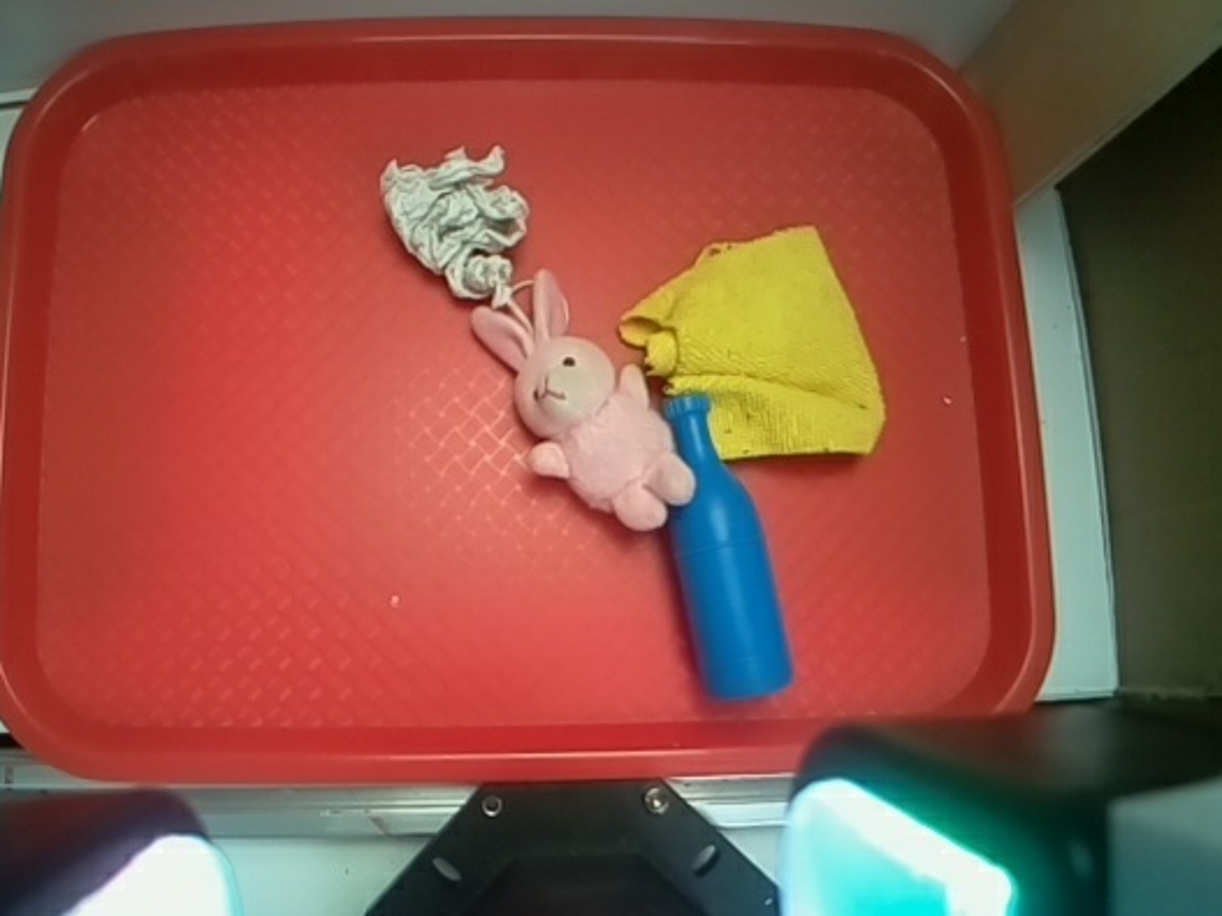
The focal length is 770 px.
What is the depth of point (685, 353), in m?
0.272
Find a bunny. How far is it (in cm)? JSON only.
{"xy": [587, 413], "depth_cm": 26.8}
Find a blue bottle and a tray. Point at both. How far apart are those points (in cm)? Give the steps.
Blue bottle: pixel (724, 557), depth ≈ 26.8 cm
Tray: pixel (228, 604), depth ≈ 29.4 cm
Offset across the image ≈ 18.5 cm
Depth offset = 29.4 - 26.8 = 2.6 cm
Distance = √(offset across the image² + depth offset²) = √(18.5² + 2.6²) = 18.7 cm
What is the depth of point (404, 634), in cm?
29.3
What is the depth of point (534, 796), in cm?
27.8
